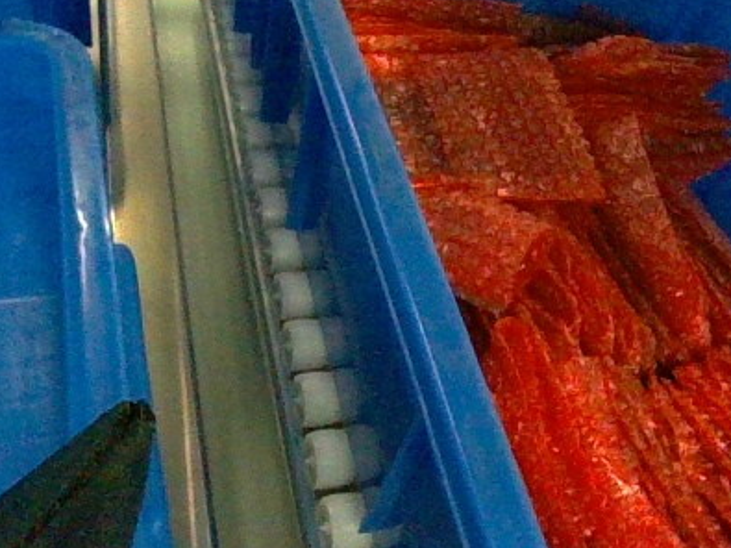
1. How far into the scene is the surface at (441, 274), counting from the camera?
Approximately 0.26 meters
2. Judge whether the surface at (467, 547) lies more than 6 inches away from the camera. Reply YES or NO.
YES
